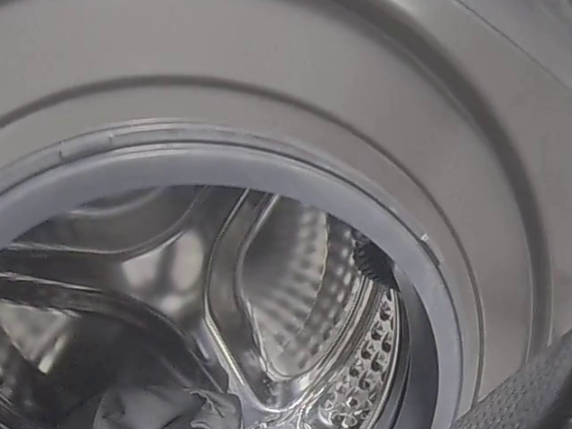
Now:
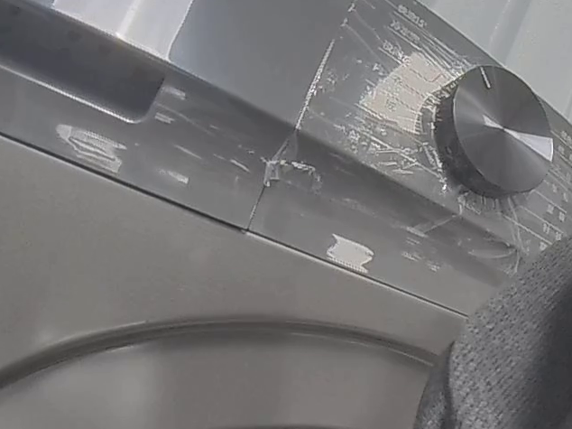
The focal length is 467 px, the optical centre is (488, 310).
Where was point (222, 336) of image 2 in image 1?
out of view
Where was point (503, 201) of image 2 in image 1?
out of view
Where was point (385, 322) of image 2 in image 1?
out of view
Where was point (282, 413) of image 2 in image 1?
[231, 65]
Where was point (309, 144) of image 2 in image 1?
out of view
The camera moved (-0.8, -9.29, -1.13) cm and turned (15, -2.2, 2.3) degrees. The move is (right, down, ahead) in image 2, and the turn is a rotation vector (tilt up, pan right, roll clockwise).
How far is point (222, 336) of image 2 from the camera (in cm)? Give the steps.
Same point in image 1: out of view, so can't triangulate
Depth ≈ 16.8 cm
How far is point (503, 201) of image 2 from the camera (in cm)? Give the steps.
Same point in image 1: out of view, so can't triangulate
Depth ≈ 21.8 cm
